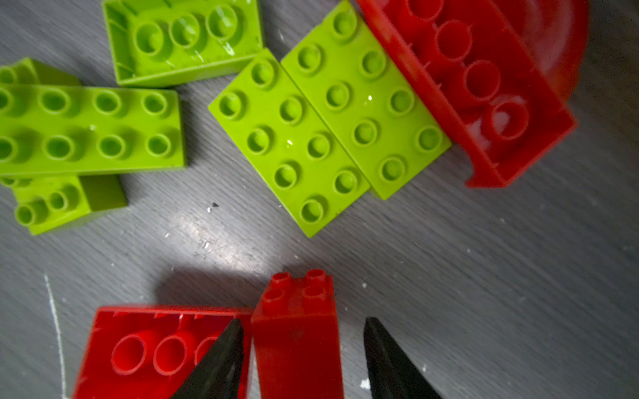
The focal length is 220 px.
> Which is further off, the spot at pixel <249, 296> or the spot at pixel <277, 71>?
The spot at pixel <249, 296>.
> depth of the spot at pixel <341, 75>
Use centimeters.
8.3 cm.
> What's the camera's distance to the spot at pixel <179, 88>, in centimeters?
10.7 cm.
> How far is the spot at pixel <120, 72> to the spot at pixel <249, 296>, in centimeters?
11.0 cm.
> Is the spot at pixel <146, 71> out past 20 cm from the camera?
No.
